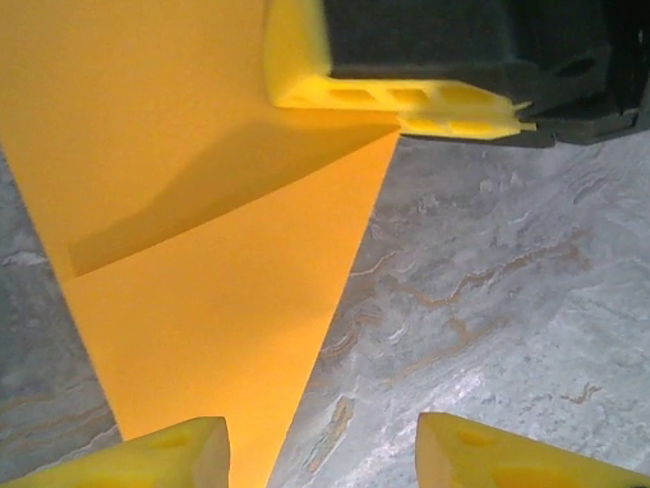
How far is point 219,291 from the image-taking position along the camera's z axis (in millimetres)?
136

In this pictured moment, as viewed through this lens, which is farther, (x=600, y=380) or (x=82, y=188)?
(x=600, y=380)

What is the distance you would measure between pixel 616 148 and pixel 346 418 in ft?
0.45

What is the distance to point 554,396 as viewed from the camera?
16.9cm

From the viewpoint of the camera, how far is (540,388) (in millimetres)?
168

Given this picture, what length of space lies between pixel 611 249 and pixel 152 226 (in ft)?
0.51

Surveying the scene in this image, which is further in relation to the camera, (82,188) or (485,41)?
(82,188)

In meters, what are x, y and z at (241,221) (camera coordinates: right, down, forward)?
(-0.022, -0.006, 0.135)

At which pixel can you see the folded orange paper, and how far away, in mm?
[192,203], 135 mm

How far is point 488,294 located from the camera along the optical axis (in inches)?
6.55

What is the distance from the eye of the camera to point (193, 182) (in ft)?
0.45

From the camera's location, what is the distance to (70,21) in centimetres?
13.3

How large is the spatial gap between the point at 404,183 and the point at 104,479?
4.76 inches

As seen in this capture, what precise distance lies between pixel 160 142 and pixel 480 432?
10.6 cm

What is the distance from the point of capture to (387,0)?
9.0 cm

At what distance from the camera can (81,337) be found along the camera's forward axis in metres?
0.13

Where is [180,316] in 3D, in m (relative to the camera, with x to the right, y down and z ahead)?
(-0.039, 0.020, 0.135)

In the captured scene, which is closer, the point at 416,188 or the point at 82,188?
the point at 82,188
